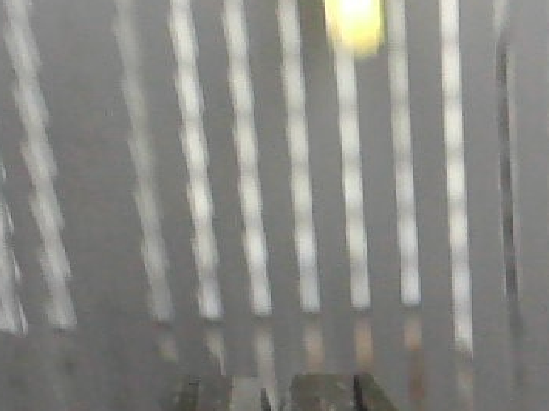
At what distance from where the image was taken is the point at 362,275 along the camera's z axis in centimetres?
24.4

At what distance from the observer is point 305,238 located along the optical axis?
9.52 inches

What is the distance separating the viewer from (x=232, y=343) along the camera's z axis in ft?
0.811

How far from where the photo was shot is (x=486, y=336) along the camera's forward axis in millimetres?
247

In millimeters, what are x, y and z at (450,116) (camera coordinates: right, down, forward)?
(54, -27, 237)

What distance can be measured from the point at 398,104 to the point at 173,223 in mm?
79

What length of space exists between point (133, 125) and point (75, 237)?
0.040 m

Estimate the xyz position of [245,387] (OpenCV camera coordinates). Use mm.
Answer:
(-4, 25, 104)

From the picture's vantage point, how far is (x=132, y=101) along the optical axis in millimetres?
236

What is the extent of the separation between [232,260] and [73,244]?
0.165 feet

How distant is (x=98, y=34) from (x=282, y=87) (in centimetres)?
5.8

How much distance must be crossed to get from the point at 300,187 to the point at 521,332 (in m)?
0.086

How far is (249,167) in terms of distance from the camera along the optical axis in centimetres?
23.9

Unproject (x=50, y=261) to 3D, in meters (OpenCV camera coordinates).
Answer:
(-0.071, 0.018, 0.243)

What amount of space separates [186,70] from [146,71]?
1.2 cm

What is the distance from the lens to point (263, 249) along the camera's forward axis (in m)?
0.242

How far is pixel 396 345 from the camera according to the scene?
0.247m

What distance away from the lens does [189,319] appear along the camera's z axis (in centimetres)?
24.6
